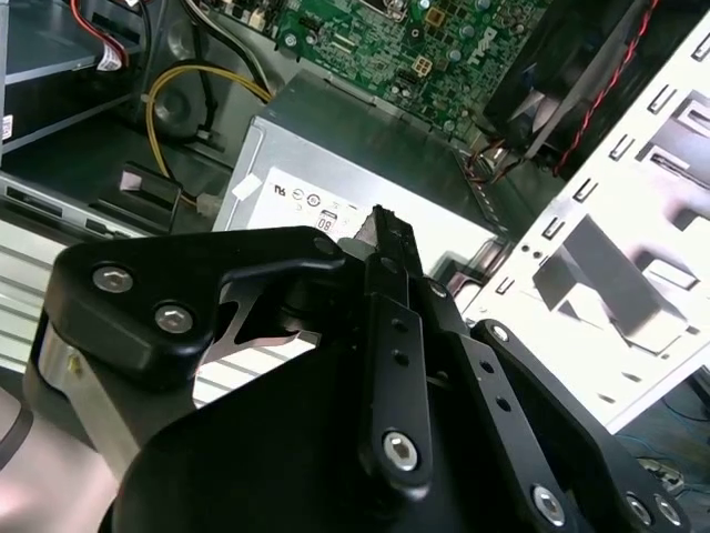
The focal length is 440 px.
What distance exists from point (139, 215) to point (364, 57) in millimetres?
191

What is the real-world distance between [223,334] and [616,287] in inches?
11.62

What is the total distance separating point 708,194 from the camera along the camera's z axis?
36.3 cm

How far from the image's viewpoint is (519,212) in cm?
24.7

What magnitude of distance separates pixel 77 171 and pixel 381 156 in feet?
0.563

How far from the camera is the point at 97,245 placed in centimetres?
8.2

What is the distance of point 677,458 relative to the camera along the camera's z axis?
1.729 meters

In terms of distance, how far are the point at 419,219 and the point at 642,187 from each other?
0.830 ft

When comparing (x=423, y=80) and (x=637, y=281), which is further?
(x=423, y=80)

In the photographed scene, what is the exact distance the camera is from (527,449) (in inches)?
2.99

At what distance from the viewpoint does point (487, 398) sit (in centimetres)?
8.4

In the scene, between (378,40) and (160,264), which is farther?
(378,40)

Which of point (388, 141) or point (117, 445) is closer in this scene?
point (117, 445)

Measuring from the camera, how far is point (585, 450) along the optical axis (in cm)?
9.0

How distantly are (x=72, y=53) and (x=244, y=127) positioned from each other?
0.127 metres

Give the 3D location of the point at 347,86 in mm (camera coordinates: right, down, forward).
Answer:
(-4, -131, 326)

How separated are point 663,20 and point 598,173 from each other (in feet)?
0.204

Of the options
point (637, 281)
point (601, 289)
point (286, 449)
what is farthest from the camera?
point (601, 289)

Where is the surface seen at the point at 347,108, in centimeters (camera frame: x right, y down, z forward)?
(-0.4, -10.5, 29.7)

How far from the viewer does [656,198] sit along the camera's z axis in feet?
1.201

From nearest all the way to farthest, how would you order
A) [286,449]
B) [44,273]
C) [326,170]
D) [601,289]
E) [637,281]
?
1. [286,449]
2. [326,170]
3. [44,273]
4. [637,281]
5. [601,289]

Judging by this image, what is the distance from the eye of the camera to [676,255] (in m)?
0.393

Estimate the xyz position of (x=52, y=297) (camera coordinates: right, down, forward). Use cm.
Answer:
(-5.1, 0.6, 7.4)
